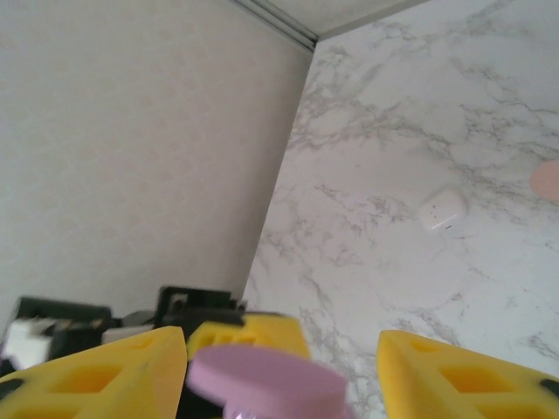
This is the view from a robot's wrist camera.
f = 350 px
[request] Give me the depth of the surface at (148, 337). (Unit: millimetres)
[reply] 82 mm, roughly.
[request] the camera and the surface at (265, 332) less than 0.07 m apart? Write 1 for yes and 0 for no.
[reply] 0
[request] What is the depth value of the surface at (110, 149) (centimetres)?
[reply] It's about 64.5 cm away.
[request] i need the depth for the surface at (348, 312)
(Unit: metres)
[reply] 0.533 m from the camera.
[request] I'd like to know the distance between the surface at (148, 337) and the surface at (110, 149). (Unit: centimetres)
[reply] Best guess: 64.8 cm.
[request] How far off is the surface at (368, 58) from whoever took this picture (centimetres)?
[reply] Somewhere near 63.4 cm.
